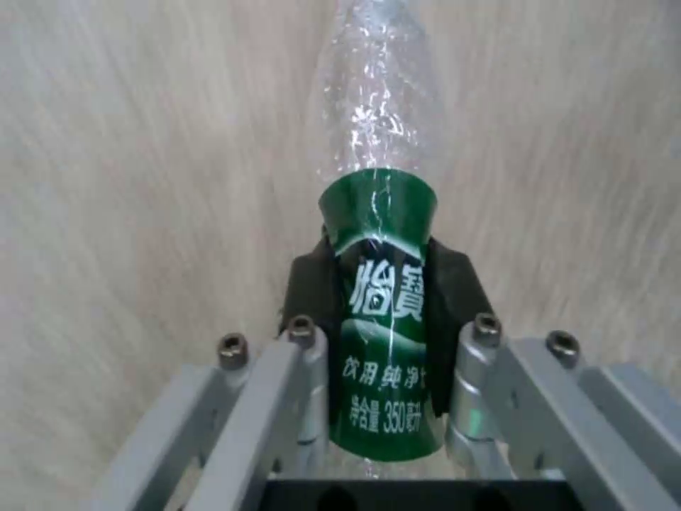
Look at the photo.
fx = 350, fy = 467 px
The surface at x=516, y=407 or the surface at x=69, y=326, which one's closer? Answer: The surface at x=516, y=407.
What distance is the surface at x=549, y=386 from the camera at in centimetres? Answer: 6.6 centimeters.
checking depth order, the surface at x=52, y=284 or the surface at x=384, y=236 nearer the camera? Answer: The surface at x=384, y=236.
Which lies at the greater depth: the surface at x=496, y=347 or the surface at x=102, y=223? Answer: The surface at x=102, y=223.
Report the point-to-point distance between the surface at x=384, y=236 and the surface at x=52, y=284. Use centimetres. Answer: 17.5 centimeters.
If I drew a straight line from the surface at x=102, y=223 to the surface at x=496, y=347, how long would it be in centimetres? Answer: 19.6 centimeters.
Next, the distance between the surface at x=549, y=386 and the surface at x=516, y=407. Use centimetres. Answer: 0.9 centimeters.
